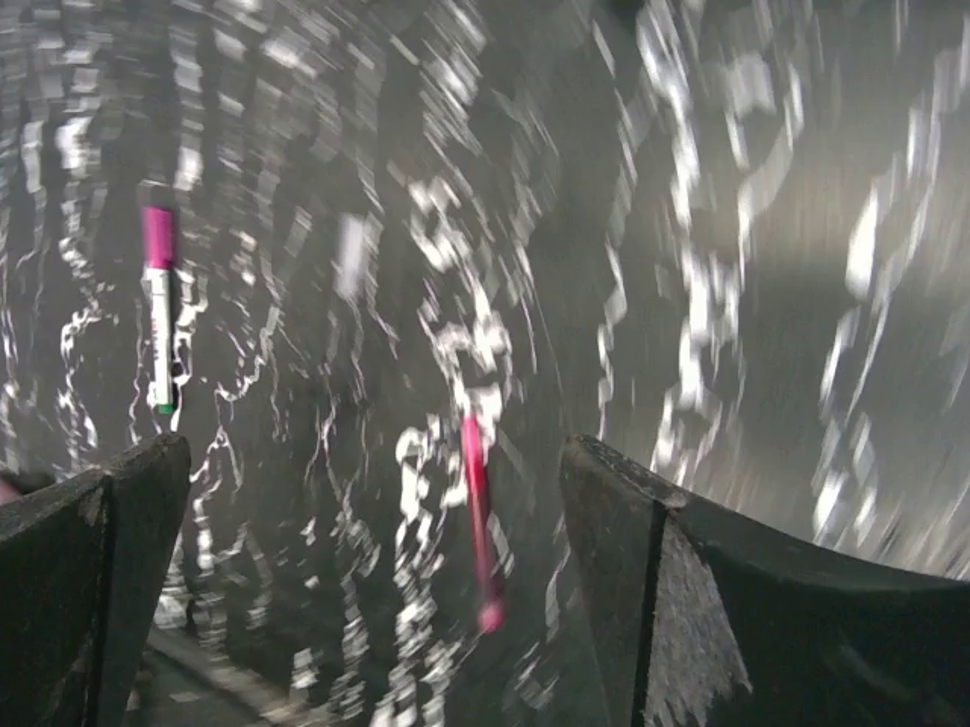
To line up with the pink translucent pen cap at (156, 218), the gripper must shift left.
The along-axis distance from the fingertips to the pink translucent pen cap at (156, 218) works out to 29.5cm.
